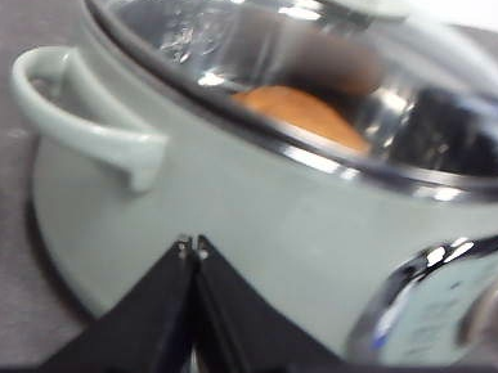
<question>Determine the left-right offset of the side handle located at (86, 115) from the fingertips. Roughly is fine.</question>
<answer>left 4 cm</answer>
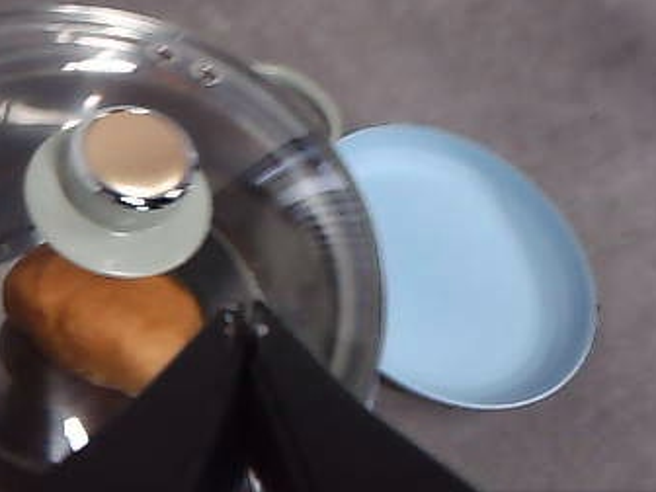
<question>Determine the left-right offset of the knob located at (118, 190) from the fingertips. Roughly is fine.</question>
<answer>left 4 cm</answer>
